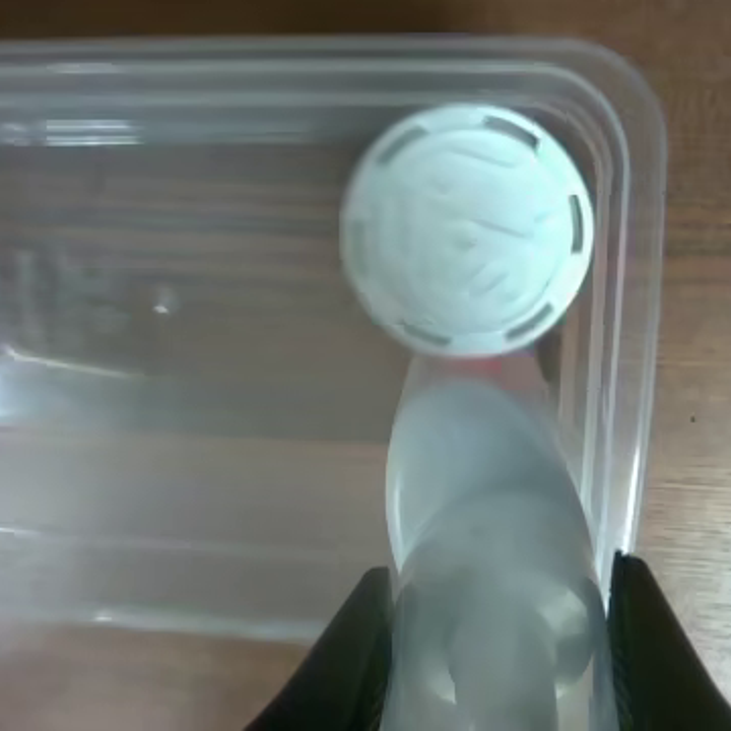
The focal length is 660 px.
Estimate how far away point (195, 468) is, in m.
0.267
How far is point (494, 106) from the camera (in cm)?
21.5
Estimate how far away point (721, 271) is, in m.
0.225
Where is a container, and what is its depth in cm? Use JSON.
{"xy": [114, 372], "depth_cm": 26.0}
